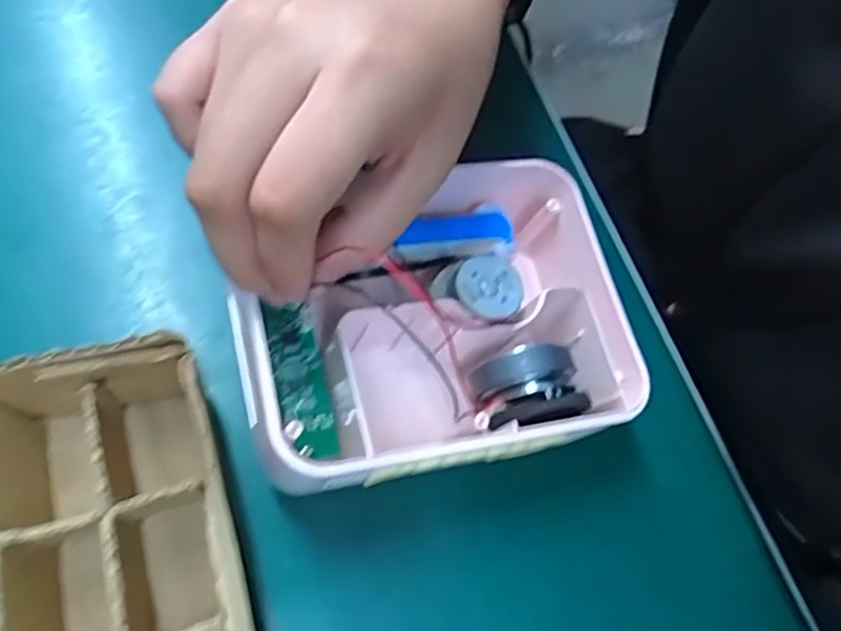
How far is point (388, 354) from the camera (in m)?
0.20
